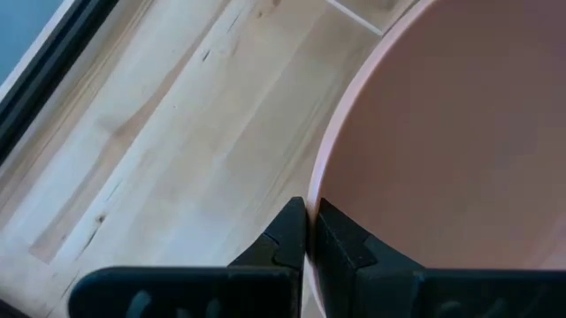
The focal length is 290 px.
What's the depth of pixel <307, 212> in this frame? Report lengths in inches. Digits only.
3.6
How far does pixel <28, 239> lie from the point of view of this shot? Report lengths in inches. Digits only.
11.1
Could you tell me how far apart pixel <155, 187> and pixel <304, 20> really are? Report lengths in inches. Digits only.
9.3
